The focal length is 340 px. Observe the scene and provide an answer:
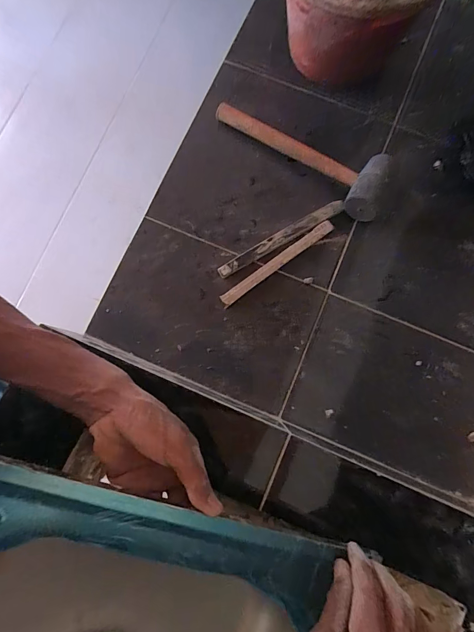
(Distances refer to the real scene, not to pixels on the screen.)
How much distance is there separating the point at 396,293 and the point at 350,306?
0.230 ft

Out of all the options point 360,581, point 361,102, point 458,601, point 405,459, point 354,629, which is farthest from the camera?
point 361,102

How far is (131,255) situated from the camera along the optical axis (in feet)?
1.684

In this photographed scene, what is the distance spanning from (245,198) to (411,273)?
0.273m

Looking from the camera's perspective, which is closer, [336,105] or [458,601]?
[458,601]

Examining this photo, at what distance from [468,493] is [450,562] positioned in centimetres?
14.5

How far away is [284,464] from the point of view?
1.193 feet

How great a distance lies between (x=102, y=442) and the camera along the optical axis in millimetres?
307

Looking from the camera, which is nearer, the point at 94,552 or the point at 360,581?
the point at 360,581

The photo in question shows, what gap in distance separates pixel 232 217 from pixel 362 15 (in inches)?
11.76

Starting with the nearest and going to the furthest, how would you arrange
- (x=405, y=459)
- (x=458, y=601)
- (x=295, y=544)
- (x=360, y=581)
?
(x=360, y=581)
(x=295, y=544)
(x=458, y=601)
(x=405, y=459)

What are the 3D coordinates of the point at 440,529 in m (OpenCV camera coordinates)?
(0.207, 0.217, 0.352)

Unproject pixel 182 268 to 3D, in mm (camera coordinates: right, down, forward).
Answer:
(-80, -71, 507)

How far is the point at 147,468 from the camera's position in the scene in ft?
1.046

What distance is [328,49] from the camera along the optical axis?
1.643 ft

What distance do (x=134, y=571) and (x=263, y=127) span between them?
61.5 centimetres

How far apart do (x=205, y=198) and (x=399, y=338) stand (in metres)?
0.358

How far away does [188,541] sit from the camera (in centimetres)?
28.9

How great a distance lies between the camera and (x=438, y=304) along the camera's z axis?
0.502 meters

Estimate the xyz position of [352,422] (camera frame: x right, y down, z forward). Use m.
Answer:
(0.158, 0.146, 0.471)

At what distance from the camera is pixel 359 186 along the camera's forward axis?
483 millimetres

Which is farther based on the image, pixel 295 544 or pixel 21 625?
pixel 21 625

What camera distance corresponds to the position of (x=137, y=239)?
1.717 ft
